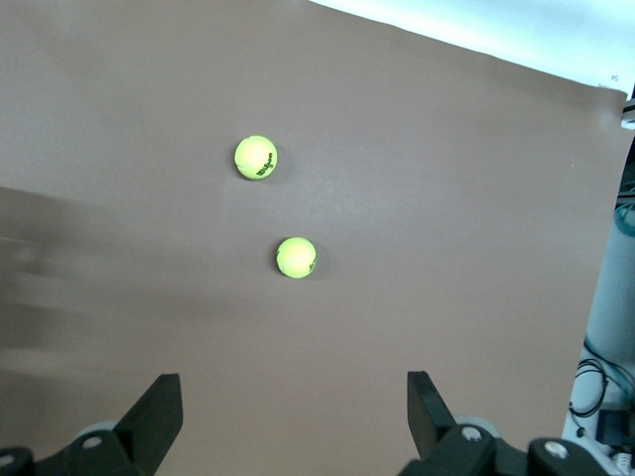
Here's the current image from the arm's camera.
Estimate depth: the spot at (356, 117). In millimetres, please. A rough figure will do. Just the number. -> 679
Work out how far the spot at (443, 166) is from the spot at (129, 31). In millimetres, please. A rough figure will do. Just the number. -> 578
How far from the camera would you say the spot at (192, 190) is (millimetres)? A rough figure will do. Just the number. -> 643
